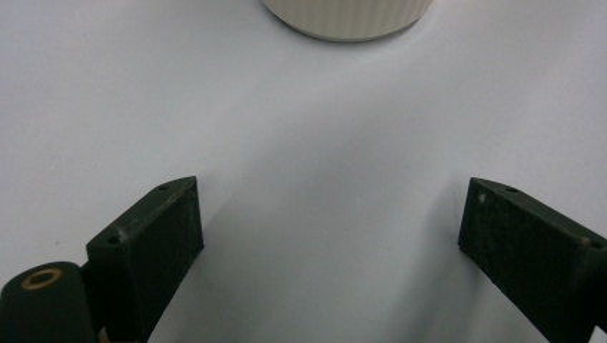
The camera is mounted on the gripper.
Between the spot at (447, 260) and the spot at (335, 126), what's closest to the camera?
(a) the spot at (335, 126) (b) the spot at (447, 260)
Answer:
b
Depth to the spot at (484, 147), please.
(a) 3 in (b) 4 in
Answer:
b
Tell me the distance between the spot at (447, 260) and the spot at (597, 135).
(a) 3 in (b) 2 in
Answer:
a
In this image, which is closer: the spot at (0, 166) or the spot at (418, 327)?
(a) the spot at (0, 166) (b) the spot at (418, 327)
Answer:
b
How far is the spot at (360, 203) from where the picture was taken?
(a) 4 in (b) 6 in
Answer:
a
